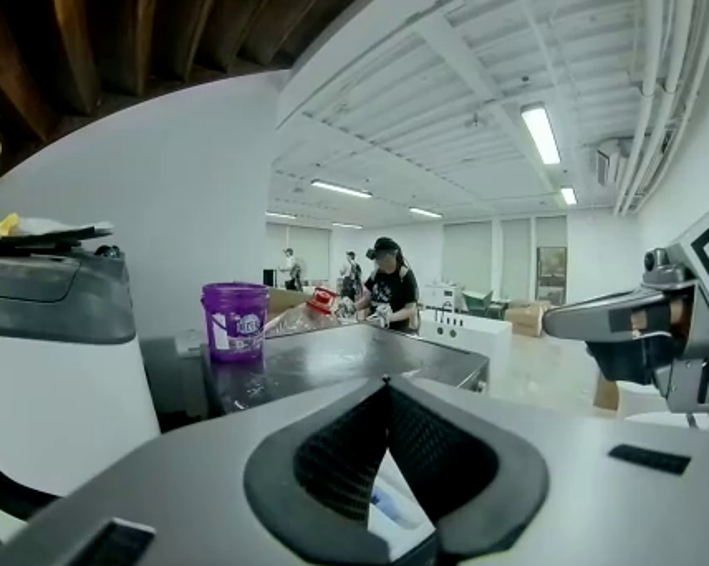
> Tell me which of the spot at (186, 288) and the spot at (370, 333) sits nearer to the lens. Answer in a sentence.
The spot at (370, 333) is closer to the camera.
> is the spot at (169, 133) closer than 2 feet to the camera
(yes/no)
No.
> Estimate the camera's range to the spot at (502, 78). Tell me briefly.
Estimated at 4.6 feet.
> i need the depth for the spot at (259, 172)
Tell me briefly.
Estimated at 5.4 feet.
> Find the distance between the spot at (279, 227) and the camera. Tell me briefly.
16.8 feet from the camera.
> How far is the spot at (421, 161) from me, looking through this camera? Tell me briefly.
Somewhere near 10.9 feet.
